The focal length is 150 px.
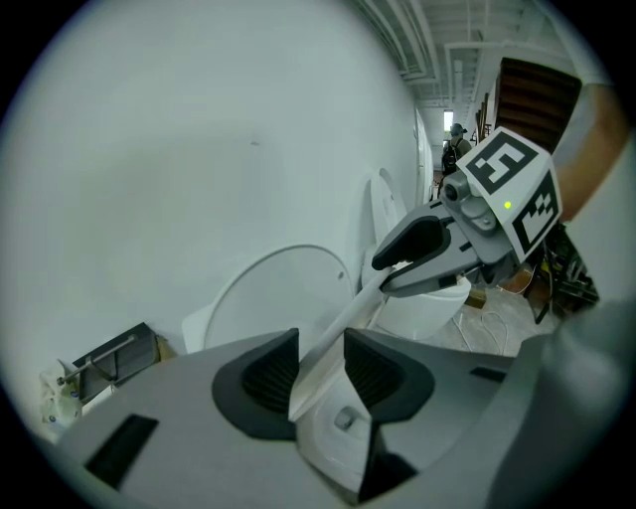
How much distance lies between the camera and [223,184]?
32.2cm

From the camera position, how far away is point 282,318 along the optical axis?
0.238m

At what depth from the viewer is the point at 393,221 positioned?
94.7cm

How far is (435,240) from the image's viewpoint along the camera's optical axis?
0.166 meters

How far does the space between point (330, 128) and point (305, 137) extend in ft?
0.558

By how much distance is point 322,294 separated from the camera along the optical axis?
0.305 metres

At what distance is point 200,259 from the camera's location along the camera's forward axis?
0.320 m

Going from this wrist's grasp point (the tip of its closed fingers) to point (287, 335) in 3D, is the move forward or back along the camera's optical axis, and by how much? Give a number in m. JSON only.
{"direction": "back", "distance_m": 0.022}

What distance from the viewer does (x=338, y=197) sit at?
0.673 meters

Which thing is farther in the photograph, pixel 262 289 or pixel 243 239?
pixel 243 239

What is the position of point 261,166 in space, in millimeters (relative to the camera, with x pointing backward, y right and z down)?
(-383, -162, -255)

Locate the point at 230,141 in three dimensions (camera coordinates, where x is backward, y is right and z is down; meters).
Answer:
(-0.299, -0.226, -0.290)

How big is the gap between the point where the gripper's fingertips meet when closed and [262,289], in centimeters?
12.9

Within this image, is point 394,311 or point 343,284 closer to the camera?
point 343,284

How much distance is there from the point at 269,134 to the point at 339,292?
1.620ft

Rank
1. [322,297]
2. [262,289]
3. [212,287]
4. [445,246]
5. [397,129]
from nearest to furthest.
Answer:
1. [445,246]
2. [262,289]
3. [322,297]
4. [212,287]
5. [397,129]

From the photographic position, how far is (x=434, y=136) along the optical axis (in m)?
3.432

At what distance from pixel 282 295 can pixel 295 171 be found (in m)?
0.426

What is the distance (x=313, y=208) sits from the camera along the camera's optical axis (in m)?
0.574

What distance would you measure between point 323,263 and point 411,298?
695 millimetres

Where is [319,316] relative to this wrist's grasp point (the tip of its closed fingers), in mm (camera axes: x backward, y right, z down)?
(-198, -4, 81)

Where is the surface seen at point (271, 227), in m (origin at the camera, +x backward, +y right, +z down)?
(-0.458, -0.146, -0.086)

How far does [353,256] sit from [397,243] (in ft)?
2.391

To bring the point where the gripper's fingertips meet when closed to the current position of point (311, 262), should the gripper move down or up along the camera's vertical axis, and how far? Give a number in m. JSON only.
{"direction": "up", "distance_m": 0.038}

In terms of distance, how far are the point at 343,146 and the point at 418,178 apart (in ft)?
8.306

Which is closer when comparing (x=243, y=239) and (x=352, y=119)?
(x=243, y=239)

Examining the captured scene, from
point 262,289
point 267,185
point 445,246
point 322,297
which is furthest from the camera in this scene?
point 267,185
